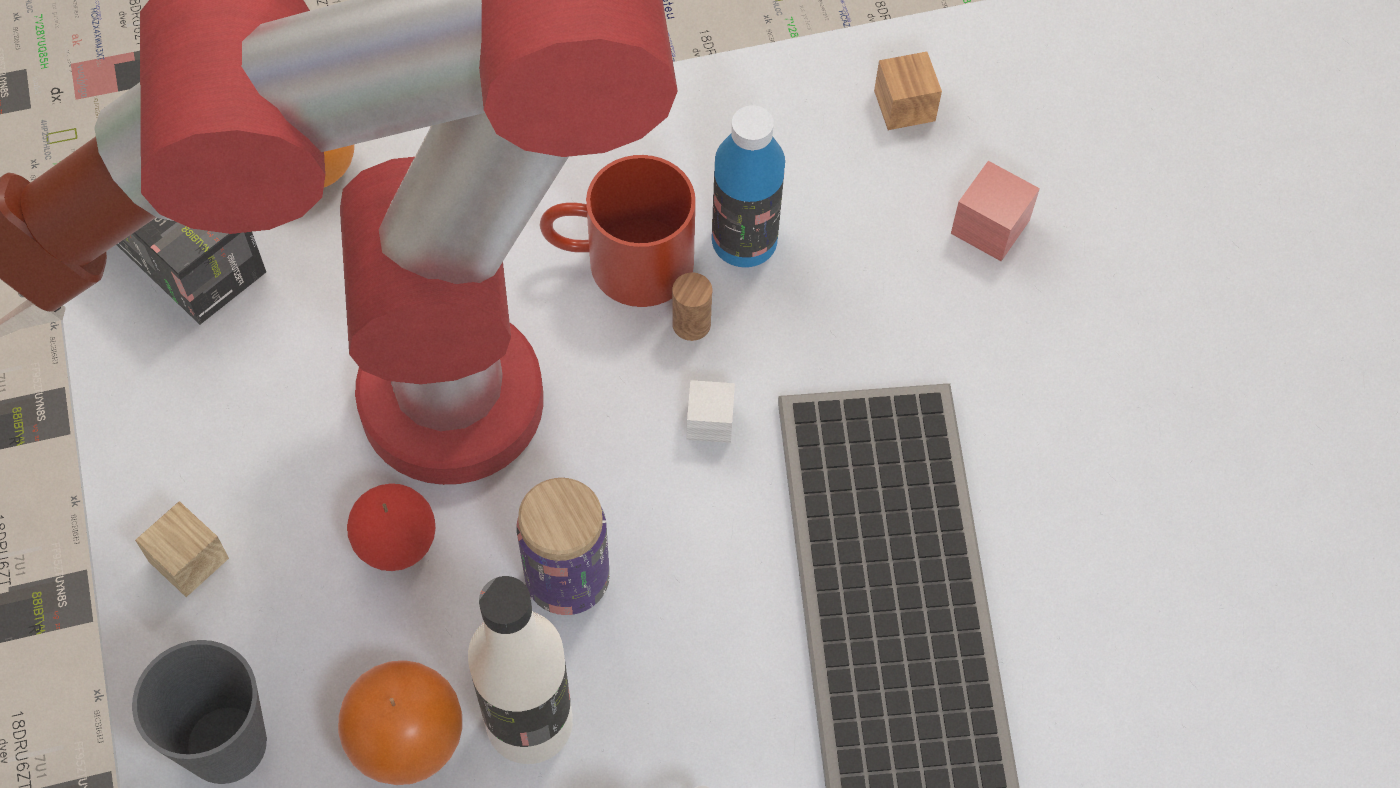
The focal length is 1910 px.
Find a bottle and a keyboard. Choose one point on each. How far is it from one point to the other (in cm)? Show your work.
Bottle: pixel (748, 190), depth ~ 139.5 cm
Keyboard: pixel (894, 592), depth ~ 135.2 cm
Difference in the image plane ~ 30.7 cm
Depth difference = 139.5 - 135.2 = 4.3 cm
Straight-line distance = sqrt(difference in the image plane**2 + depth difference**2) = sqrt(30.7**2 + 4.3**2) = 31.0 cm
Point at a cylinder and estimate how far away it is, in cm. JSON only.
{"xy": [691, 306], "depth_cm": 141.4}
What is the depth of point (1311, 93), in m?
1.577
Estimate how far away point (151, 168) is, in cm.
107.1
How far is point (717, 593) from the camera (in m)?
1.365
